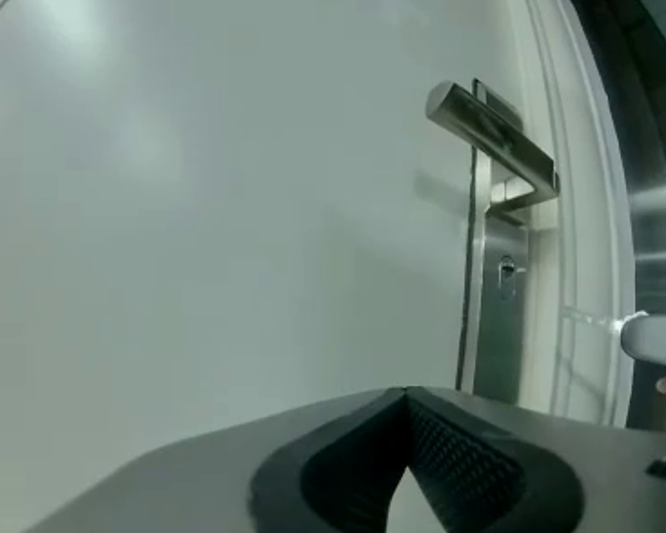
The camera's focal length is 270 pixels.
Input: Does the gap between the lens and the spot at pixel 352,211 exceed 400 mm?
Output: No.
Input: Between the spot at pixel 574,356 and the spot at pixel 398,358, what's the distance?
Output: 173 mm or so.
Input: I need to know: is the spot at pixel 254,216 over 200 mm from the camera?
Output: No.
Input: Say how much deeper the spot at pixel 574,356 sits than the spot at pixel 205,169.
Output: That's about 28 mm.
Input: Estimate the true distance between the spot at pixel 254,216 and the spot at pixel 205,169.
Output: Roughly 39 mm.
